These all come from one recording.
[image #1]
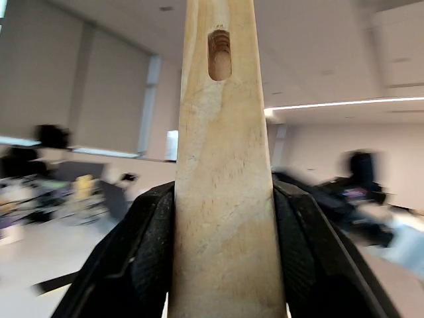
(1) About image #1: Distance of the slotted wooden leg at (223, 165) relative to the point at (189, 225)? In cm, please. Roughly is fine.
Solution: 3
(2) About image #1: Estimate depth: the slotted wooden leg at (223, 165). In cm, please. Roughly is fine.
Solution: 8
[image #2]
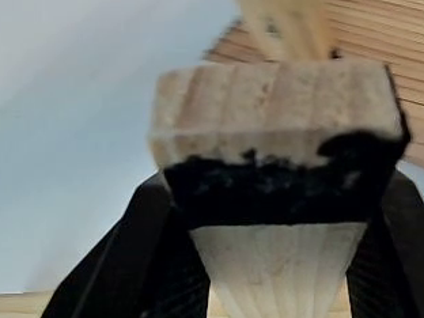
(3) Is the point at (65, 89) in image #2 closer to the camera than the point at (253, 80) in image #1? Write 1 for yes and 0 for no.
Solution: 0
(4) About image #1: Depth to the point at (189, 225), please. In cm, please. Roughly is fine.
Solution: 8
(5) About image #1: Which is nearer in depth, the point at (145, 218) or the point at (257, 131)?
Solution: point at (145, 218)
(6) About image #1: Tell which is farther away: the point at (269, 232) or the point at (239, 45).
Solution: point at (239, 45)
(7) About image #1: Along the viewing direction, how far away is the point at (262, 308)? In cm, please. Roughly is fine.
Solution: 7
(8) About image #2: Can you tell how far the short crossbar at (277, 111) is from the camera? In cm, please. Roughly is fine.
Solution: 5
